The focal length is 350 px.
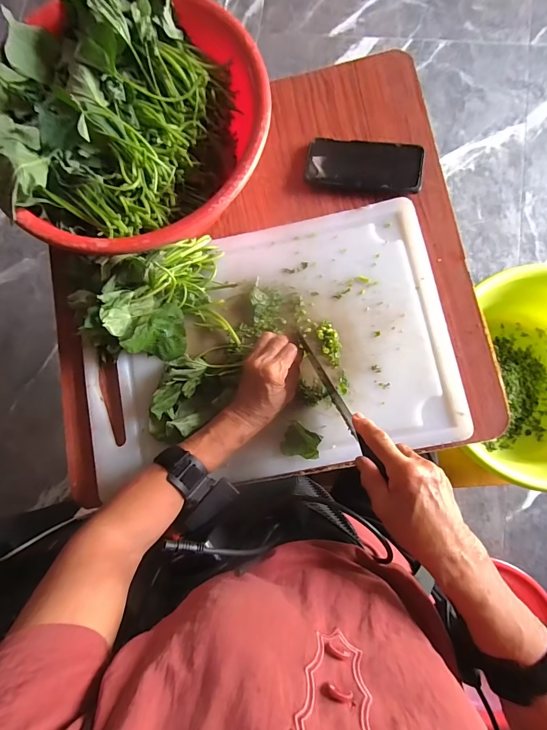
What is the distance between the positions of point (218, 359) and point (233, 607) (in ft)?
0.96

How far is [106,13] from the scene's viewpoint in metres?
0.43

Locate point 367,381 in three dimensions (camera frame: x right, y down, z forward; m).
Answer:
(0.123, 0.025, 0.468)

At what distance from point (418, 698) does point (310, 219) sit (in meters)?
0.52

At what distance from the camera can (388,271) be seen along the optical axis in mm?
490

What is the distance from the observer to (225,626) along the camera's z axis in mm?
230

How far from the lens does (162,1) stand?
0.46 meters

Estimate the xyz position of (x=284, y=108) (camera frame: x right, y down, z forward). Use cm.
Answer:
(1.5, -38.2, 56.4)

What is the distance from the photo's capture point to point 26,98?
0.43 meters

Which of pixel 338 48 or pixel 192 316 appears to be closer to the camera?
pixel 192 316

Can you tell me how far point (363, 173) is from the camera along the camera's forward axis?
52.8cm

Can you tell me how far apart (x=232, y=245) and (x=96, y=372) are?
0.848 ft

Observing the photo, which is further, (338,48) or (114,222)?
(338,48)

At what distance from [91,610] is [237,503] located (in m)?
0.18

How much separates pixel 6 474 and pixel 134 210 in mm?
855

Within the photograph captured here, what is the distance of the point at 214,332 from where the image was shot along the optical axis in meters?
0.49

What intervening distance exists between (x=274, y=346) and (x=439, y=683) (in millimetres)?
330

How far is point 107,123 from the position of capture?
42.2 cm

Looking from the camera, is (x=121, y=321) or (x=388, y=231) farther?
(x=388, y=231)

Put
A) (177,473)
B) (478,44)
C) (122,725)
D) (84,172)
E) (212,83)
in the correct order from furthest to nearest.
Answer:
(478,44) → (212,83) → (84,172) → (177,473) → (122,725)

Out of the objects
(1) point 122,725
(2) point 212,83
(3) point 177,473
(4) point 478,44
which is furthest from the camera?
(4) point 478,44

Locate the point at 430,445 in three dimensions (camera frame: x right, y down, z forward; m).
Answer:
(0.202, 0.107, 0.453)

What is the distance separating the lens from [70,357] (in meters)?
0.49
